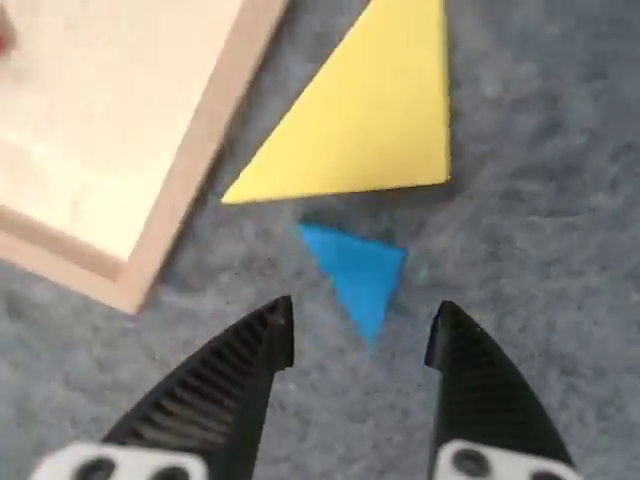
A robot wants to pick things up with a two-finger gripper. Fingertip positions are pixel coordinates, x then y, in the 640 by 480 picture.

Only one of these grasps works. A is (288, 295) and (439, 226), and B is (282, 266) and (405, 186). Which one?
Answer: A

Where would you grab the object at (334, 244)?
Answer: [[302, 295], [428, 227]]

